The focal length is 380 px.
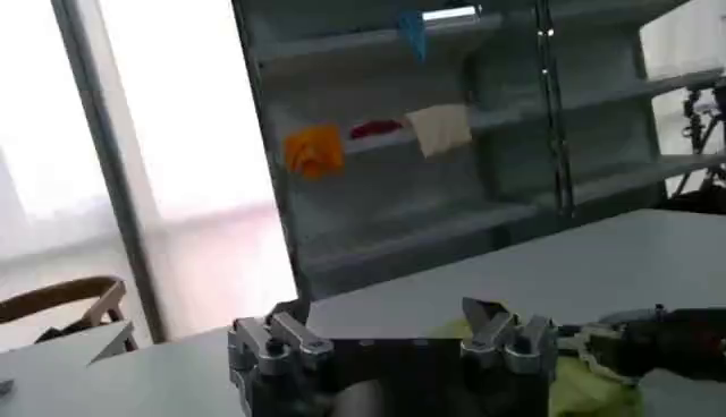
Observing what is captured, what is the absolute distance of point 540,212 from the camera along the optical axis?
139.1cm

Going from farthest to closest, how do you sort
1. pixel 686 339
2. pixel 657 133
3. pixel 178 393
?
1. pixel 657 133
2. pixel 178 393
3. pixel 686 339

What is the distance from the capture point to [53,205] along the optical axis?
160.6 centimetres

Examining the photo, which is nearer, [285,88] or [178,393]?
[178,393]

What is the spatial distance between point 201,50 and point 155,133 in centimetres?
41.7

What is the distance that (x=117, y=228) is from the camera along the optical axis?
1.661 meters

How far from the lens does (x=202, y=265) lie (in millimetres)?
1740

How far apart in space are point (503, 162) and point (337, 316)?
1284 mm

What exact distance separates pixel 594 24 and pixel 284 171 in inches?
56.61

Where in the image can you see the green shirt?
(591, 385)

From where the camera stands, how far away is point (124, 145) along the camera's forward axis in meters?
1.630

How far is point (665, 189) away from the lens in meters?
1.916

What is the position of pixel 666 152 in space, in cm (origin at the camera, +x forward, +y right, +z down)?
(198.5, 161.7, -32.6)

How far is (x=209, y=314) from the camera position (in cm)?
176.7

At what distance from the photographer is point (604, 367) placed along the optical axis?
0.282 meters

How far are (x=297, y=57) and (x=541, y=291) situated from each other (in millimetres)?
1038

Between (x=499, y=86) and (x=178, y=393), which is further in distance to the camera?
(x=499, y=86)

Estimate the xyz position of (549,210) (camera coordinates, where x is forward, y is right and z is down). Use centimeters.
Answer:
(135.9, 67.5, -1.1)
